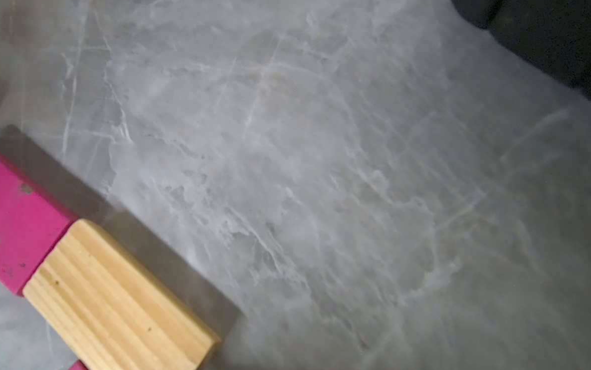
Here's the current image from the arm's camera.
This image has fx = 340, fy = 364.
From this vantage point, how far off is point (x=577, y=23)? 10.9 cm
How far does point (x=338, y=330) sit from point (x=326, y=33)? 10.3 cm
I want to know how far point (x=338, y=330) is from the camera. 10.3 cm
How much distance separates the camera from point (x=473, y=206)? 11.7 cm
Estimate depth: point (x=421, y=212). 11.6 cm
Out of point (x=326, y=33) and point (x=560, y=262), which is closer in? point (x=560, y=262)
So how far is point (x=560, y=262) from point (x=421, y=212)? 3.9 cm
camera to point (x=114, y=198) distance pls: 11.8 cm
